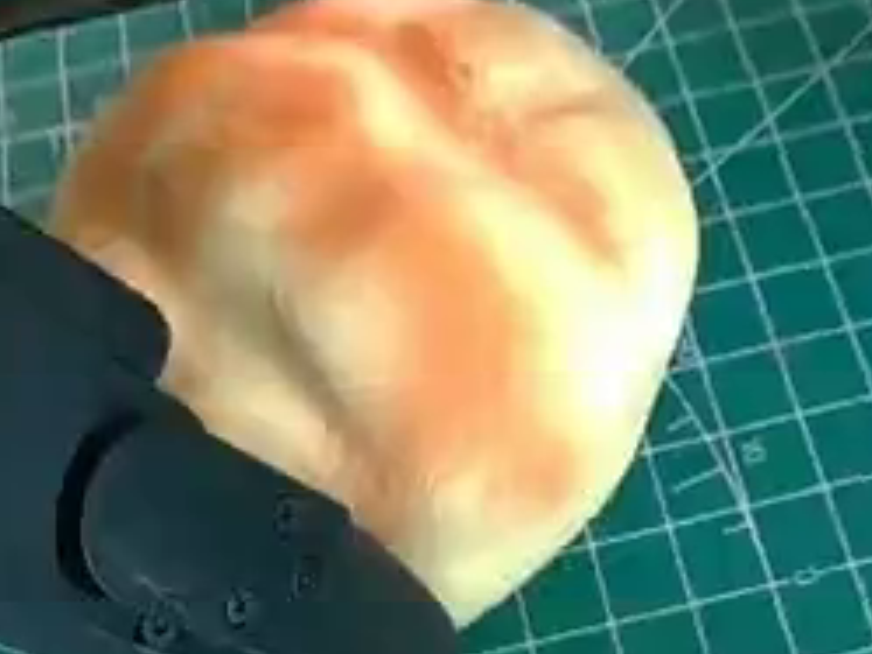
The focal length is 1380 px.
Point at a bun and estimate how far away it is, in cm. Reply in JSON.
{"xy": [383, 271], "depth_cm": 13.2}
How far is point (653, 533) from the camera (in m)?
0.164
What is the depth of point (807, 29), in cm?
19.5
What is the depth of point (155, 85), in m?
0.148
